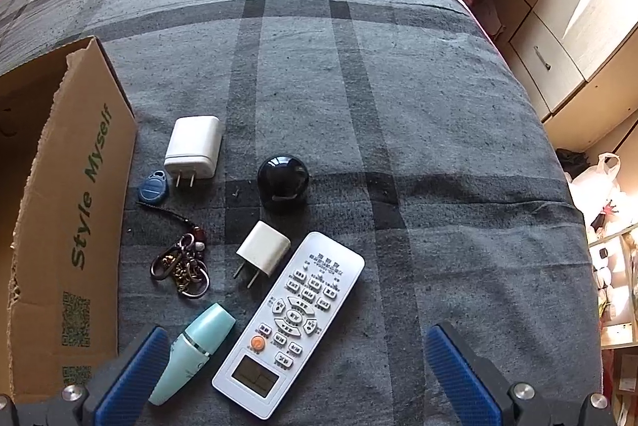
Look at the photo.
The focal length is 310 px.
Operator: With y measured downward from the top of the image, whose center has the lower y number, the silver remote or the black ball?
Robot: the black ball
Operator: A caption banner slides in from one edge of the photo. From which edge, top or bottom, must it come to cover the black ball before the silver remote?
Robot: top
